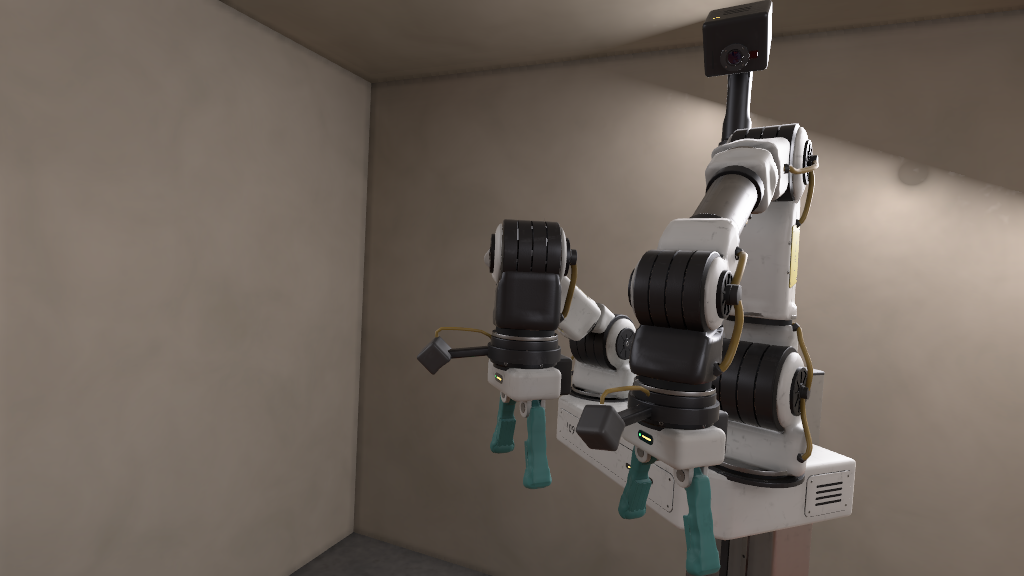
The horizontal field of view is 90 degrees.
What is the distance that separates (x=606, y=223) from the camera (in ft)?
7.654

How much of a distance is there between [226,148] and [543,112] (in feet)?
4.547

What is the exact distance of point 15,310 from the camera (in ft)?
4.857

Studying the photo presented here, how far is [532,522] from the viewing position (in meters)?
2.503

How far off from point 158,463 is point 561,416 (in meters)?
1.749

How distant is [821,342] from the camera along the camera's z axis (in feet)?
6.588

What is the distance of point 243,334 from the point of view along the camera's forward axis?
86.06 inches

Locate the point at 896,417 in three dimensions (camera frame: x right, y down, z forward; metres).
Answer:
(1.445, 0.487, 1.917)

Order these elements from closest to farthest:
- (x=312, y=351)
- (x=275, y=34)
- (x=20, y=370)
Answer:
(x=20, y=370) < (x=275, y=34) < (x=312, y=351)

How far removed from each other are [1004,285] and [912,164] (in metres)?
0.520

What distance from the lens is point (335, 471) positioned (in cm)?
277.0

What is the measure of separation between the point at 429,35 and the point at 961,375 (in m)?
2.450

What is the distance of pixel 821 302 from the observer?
2.005 metres

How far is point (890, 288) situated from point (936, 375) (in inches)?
13.70

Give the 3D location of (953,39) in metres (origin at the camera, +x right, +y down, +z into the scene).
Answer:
(1.584, -0.892, 1.830)

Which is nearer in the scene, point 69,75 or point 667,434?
point 667,434

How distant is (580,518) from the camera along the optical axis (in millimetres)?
2407

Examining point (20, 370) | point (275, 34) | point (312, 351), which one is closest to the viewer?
point (20, 370)

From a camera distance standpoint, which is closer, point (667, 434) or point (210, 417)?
point (667, 434)

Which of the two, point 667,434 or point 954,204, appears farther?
point 954,204

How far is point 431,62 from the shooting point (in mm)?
2494

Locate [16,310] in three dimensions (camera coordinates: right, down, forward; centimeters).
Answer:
(-144.0, 6.5, 148.2)

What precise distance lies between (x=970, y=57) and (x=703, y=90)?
2.917 feet
